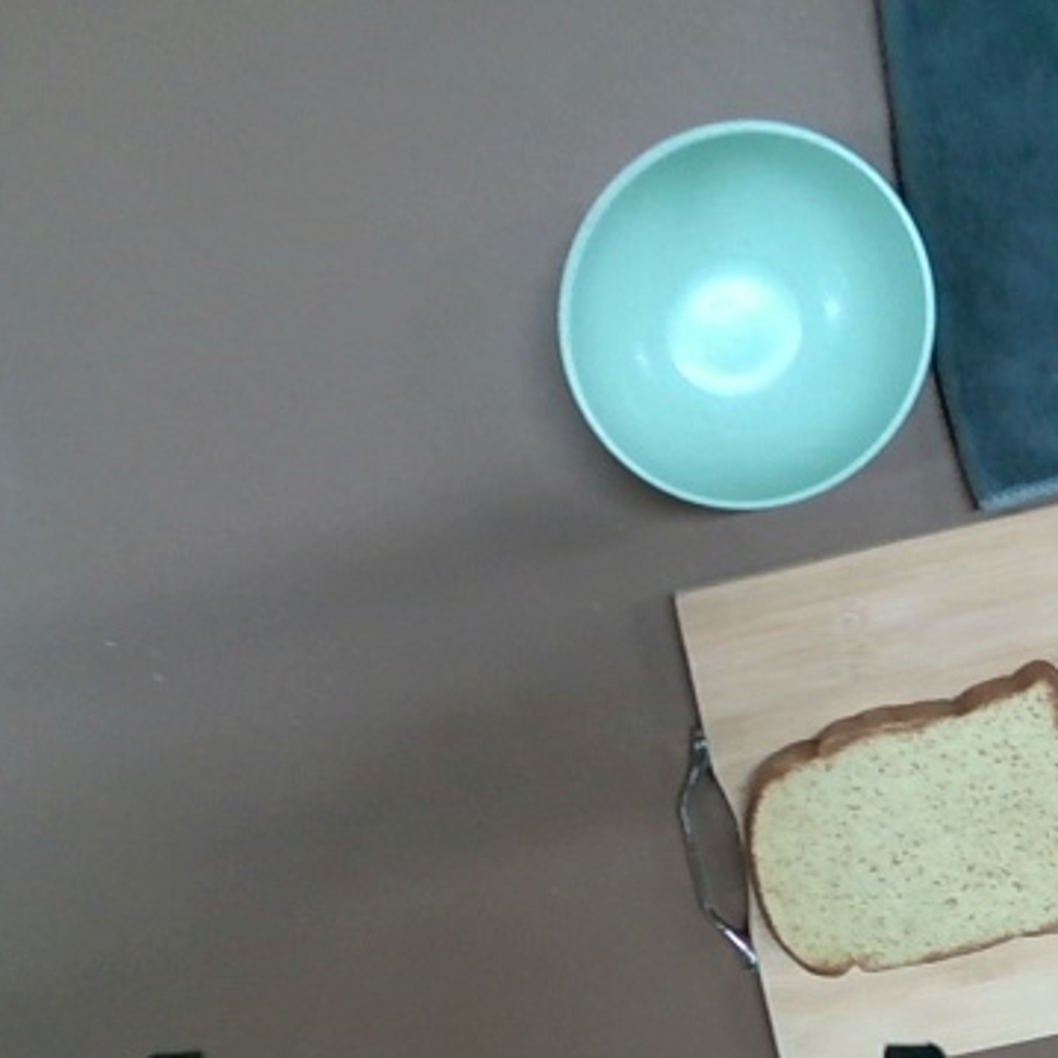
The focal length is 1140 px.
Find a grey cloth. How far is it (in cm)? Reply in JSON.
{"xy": [1053, 78], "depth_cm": 43.0}
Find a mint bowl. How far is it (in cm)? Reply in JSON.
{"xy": [747, 284], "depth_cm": 44.1}
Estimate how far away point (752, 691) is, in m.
0.480
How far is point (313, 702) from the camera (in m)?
0.492
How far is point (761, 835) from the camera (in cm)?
47.8
